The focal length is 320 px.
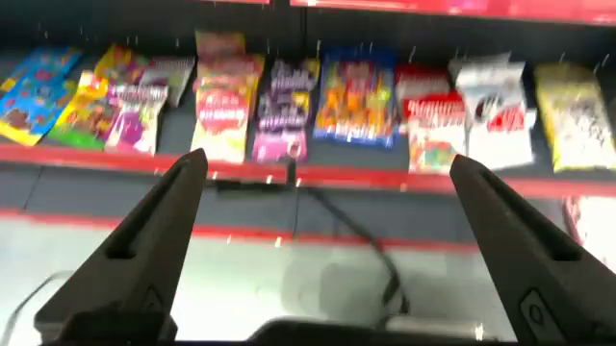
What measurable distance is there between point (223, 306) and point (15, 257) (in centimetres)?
73.6

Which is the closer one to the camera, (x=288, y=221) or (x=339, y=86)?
(x=339, y=86)

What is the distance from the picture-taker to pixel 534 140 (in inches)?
26.14

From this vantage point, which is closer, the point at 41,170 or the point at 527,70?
the point at 527,70

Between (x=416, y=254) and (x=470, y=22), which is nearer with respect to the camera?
(x=470, y=22)

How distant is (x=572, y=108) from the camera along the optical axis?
66.8 centimetres

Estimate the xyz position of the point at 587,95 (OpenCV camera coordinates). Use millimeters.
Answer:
(603, -183, 678)

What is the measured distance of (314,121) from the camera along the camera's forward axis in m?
0.65

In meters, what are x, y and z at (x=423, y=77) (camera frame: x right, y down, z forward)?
(0.254, -0.226, 0.694)

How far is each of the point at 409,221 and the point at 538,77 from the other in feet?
1.65

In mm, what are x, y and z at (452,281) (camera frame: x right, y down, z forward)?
(462, 326, 1011)

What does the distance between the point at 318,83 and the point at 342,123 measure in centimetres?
12.4

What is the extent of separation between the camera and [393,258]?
1.03m

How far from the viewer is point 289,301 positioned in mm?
969

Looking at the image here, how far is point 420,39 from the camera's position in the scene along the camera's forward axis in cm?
69.1

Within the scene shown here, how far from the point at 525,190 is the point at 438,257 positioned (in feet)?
1.49

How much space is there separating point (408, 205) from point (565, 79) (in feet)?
1.66

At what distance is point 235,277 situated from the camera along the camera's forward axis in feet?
3.23

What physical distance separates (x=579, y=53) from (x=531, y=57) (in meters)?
0.10

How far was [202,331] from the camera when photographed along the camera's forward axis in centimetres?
93.1

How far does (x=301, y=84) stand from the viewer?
0.68 metres
